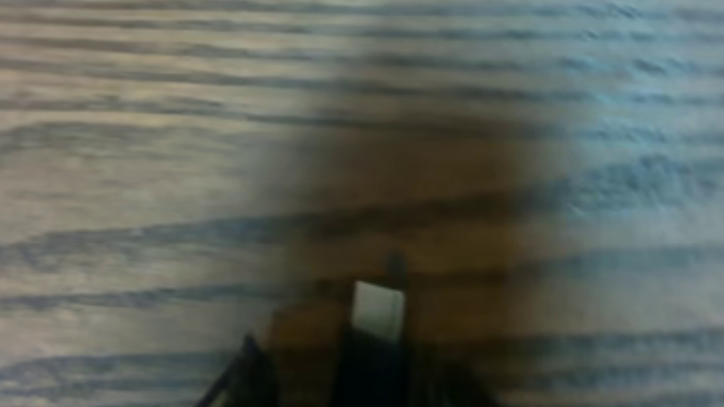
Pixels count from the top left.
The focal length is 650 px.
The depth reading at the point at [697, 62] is 3.7 inches.
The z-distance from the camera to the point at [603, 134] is 3.8 inches.
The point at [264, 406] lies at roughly 3.2 inches from the camera.
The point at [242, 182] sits 4.1 inches from the camera.
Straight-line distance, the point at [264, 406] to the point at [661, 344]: 2.3 inches.
